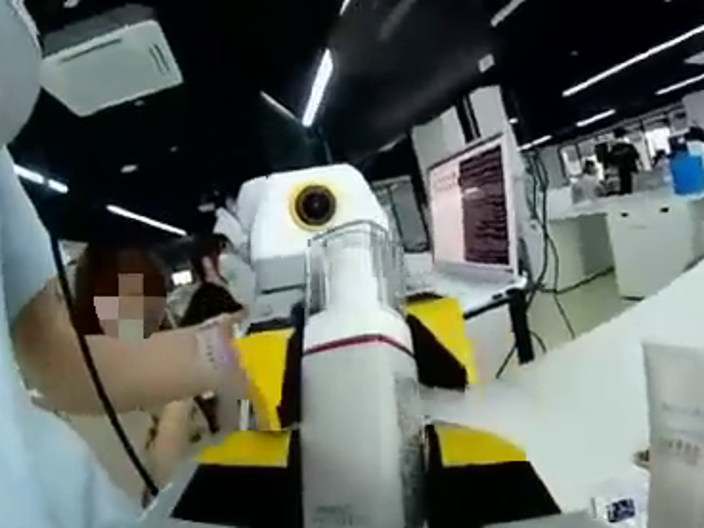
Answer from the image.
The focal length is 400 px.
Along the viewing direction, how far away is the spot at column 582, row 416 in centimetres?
38.8
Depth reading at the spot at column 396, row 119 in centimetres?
72.7
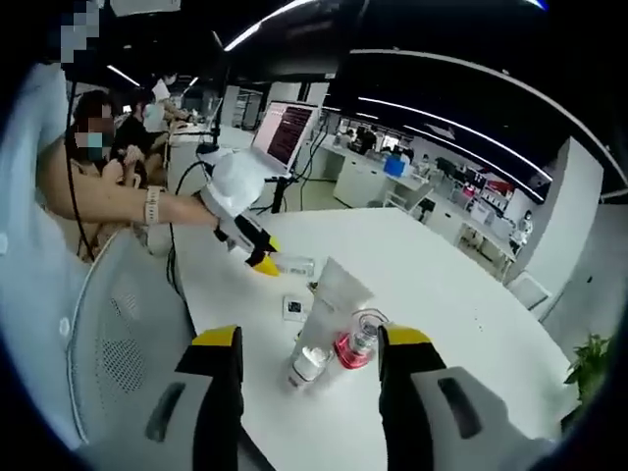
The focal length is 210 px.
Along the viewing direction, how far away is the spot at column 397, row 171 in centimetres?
266.9
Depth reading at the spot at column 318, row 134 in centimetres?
347.9
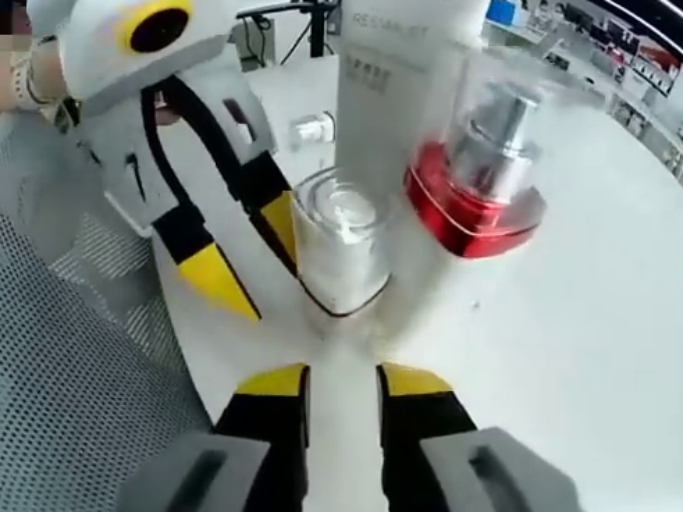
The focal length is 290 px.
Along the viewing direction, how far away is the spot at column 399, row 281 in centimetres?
10.3
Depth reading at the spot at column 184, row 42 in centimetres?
7.8
